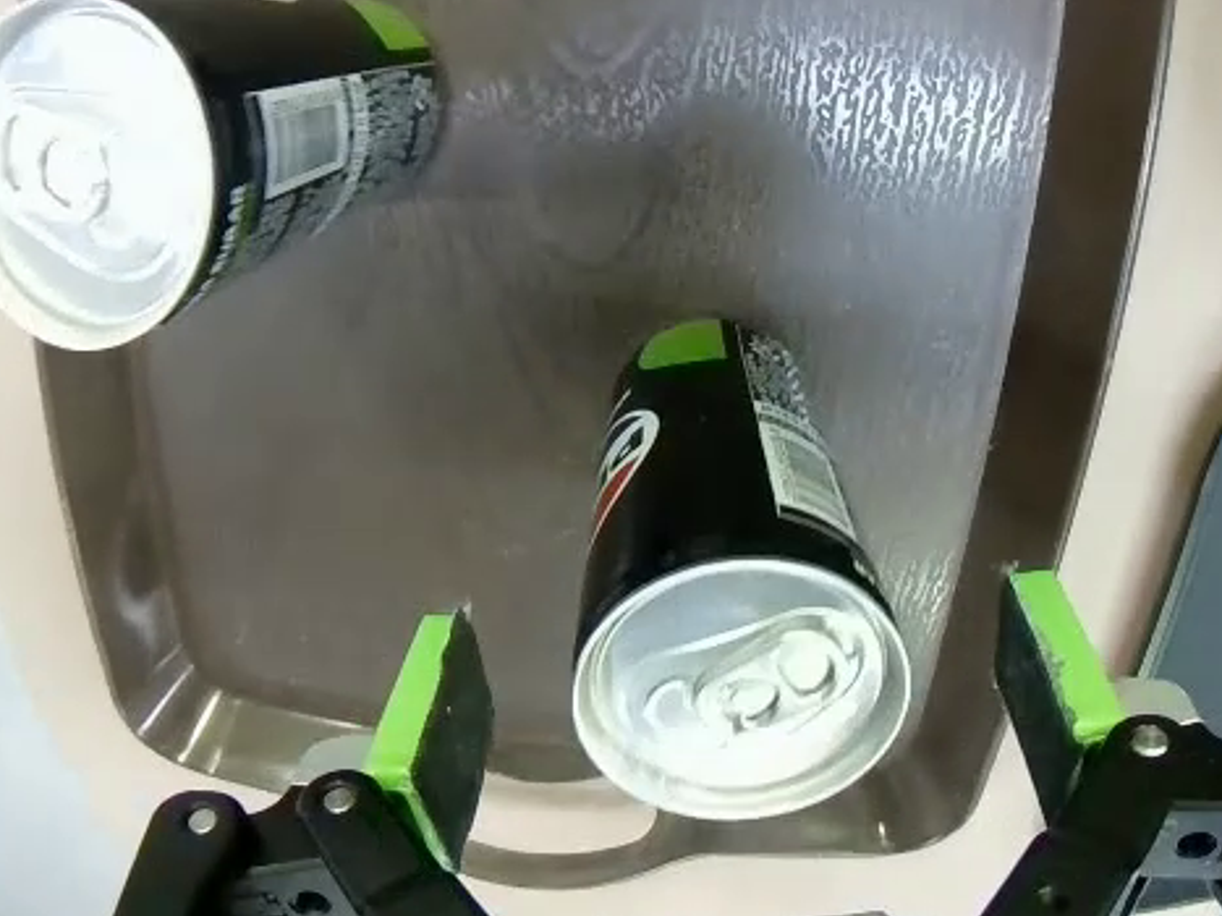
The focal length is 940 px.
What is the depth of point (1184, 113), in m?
0.229
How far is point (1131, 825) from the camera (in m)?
0.082
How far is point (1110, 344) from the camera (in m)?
0.219
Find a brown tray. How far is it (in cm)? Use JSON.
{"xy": [760, 105], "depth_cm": 22.3}
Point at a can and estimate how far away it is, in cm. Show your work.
Pixel: (744, 663)
Opposite edges: (587, 569), (872, 569)
Span in pixels = 872 - 587 = 285 px
Actual span ~ 4.5 cm
Depth = focal length * actual span / span in pixels = 940 * 4.5 / 285 = 14.8 cm
